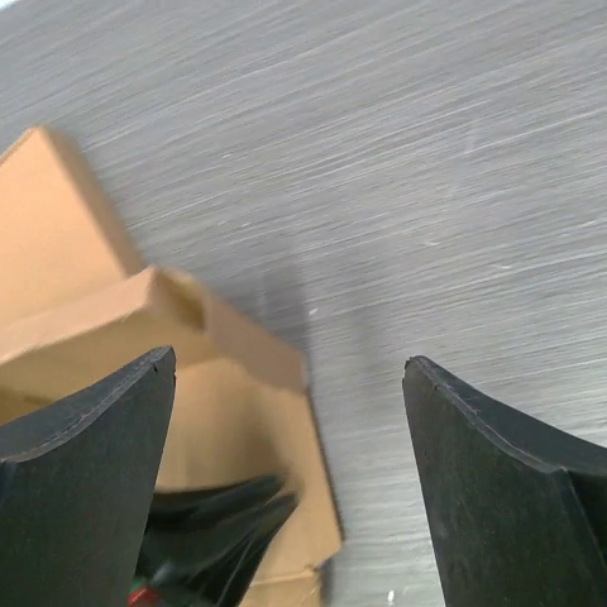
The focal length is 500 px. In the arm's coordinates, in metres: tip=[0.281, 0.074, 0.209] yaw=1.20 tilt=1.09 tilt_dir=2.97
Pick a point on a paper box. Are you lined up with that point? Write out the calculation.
Paper box: at (71, 309)
Spot straight below the gripper: (397, 379)
Offset right in the image ≈ -0.147 m
Offset up in the image ≈ 0.033 m
Image right, in the arm's axes = (cos(yaw), sin(yaw)) = (cos(1.20), sin(1.20)) = (0.362, 0.932)
Image up, in the arm's axes = (-sin(yaw), cos(yaw)) = (-0.932, 0.362)
Move = offset right × image right + offset up × image up = -0.147 × (0.362, 0.932) + 0.033 × (-0.932, 0.362) = (-0.084, -0.125) m
New position = tip + move = (0.281, 0.074) + (-0.084, -0.125) = (0.197, -0.051) m
Length of the move = √((-0.084)² + (-0.125)²) = 0.151 m
Lined up (within 0.02 m)? 0.151 ≥ 0.02, so no
